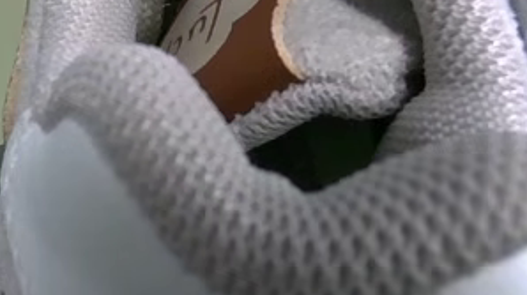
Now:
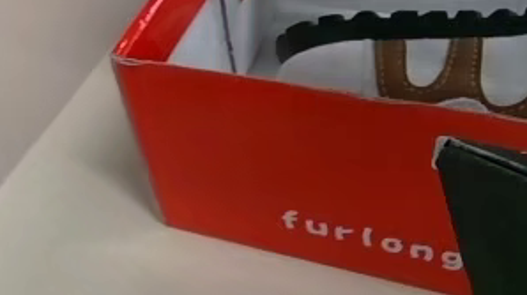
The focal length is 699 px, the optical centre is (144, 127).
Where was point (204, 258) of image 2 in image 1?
out of view
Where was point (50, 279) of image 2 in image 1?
out of view
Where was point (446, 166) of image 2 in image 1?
on the gripper
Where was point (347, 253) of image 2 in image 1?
out of view
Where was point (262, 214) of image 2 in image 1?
out of view
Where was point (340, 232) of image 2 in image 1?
out of view
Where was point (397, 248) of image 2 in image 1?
out of view
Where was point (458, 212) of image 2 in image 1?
on the gripper
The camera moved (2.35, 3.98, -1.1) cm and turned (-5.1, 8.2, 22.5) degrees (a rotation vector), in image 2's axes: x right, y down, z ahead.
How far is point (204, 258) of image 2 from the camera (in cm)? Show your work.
In image 1: out of view, so can't triangulate
Depth by eye: about 23.7 cm
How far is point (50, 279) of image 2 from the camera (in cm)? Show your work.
In image 1: out of view, so can't triangulate
Depth by eye: about 24.6 cm
